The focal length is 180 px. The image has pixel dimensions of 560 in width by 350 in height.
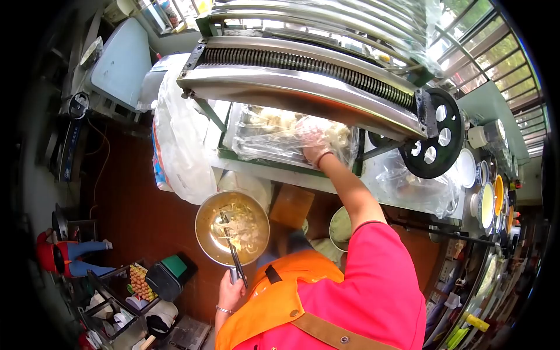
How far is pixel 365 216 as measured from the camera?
1.198 ft

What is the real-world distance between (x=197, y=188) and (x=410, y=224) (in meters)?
1.44

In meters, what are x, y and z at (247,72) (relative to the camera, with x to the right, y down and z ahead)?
(-0.063, -0.194, 0.286)

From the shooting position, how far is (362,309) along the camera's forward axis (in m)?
0.16

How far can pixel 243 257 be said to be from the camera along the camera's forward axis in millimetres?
511

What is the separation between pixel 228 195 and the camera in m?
0.51

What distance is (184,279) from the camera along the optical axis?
1303 millimetres

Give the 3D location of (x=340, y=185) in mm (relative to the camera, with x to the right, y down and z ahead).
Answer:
(157, 23, 461)

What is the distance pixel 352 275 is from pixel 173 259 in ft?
4.45

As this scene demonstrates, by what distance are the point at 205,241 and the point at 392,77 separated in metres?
0.67

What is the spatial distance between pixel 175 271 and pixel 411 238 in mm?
1940

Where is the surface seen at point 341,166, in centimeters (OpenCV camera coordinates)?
(17.5, -3.2, 51.0)

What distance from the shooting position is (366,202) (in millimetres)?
380

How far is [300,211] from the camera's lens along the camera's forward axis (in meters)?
1.16

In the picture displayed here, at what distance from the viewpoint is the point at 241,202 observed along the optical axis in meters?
0.53

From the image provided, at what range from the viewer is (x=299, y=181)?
66.2 cm
